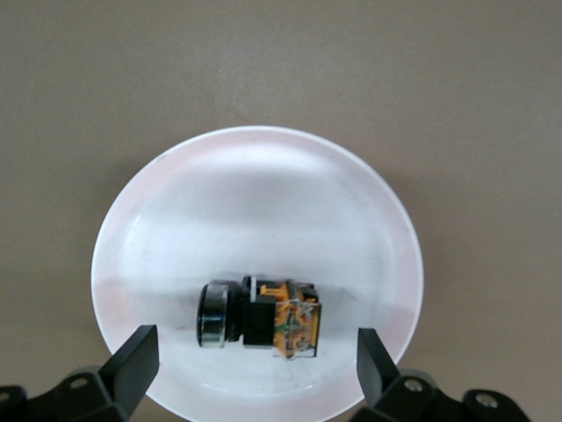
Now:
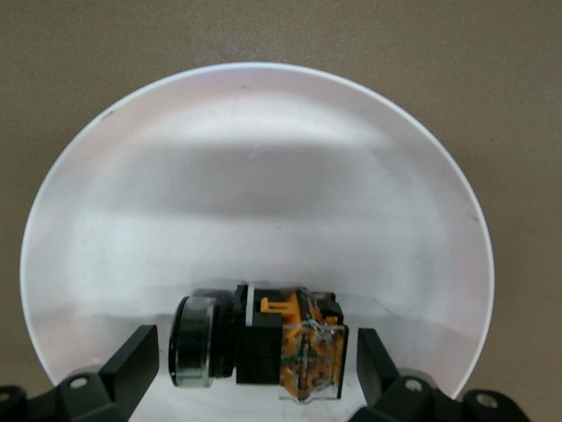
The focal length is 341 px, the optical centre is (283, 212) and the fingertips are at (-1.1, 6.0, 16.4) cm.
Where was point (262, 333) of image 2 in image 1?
[261, 309]
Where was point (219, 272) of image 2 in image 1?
[230, 266]
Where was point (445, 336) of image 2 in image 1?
[392, 314]
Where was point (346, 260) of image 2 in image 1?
[321, 259]
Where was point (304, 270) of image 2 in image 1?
[291, 266]
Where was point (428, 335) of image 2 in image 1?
[380, 313]
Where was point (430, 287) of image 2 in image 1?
[381, 279]
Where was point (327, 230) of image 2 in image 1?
[308, 237]
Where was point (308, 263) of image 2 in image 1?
[294, 260]
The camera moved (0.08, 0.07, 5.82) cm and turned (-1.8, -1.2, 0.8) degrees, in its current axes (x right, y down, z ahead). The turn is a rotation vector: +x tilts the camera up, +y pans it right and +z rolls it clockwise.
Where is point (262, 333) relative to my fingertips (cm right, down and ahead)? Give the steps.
Match in image 1: (261, 309)
Lens distortion: small
Corrected for the turn = (261, 309) rotated by (1.8, 1.2, -0.8) degrees = (270, 298)
Parallax in y = 298 - 333 = -35 px
Pixels from centre = 298 - 212 = 86 px
Depth = (focal length × move down - pixels from centre × move ahead) / parallax = (341 × 0.07 - 86 × 5.82) / (-35) = (23.87 - 500.52) / (-35) = -476.65 / (-35) = 13.6 cm
Right of the camera = (x - centre x) × depth / focal length = (262 - 283) × 13.6 / 341 = -0.8 cm
Down from the camera = (y - centre y) × depth / focal length = (333 - 212) × 13.6 / 341 = 4.8 cm
From the fingertips = (right, down, depth) - fingertips = (-0.8, 4.8, 13.6) - (-1.1, 6.0, 16.4) = (0.3, -1.2, -2.8) cm
Between the fingers? maybe
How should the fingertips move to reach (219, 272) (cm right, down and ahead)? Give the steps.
Match in image 1: (230, 266)
Lens distortion: small
Corrected for the turn = (230, 266) rotated by (1.8, 1.2, -0.8) degrees = (238, 256)
Parallax in x = 238 - 219 = 19 px
Pixels from centre = 238 - 283 = -45 px
Depth = (focal length × move right - pixels from centre × move ahead) / parallax = (341 × 0.08 - (-45) × 5.82) / 19 = (27.28 - (-261.9)) / 19 = 289.18 / 19 = 15.2 cm
Right of the camera = (x - centre x) × depth / focal length = (219 - 283) × 15.2 / 341 = -2.9 cm
Down from the camera = (y - centre y) × depth / focal length = (272 - 212) × 15.2 / 341 = 2.7 cm
From the fingertips = (right, down, depth) - fingertips = (-2.9, 2.7, 15.2) - (-1.1, 6.0, 16.4) = (-1.8, -3.3, -1.2) cm
Between the fingers? no
